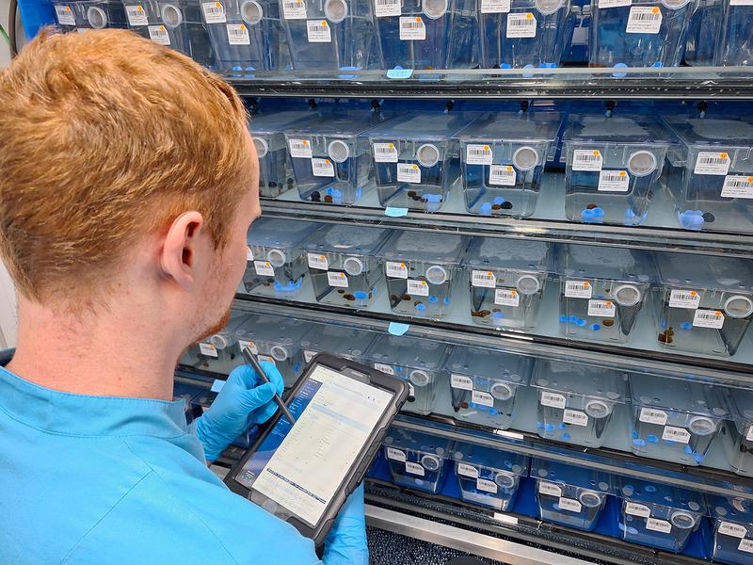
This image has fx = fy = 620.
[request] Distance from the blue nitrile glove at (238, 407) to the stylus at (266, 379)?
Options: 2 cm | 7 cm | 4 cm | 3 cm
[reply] 4 cm
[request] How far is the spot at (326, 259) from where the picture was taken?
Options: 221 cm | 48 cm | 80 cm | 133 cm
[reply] 80 cm
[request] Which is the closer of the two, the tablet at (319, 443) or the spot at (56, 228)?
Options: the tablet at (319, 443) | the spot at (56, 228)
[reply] the spot at (56, 228)
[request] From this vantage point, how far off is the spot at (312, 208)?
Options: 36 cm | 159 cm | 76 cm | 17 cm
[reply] 76 cm
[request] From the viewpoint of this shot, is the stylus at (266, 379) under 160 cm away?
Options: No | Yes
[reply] Yes
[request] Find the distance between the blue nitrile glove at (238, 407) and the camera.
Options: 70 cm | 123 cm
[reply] 70 cm
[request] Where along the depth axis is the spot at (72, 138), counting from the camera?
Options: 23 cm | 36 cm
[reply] 36 cm
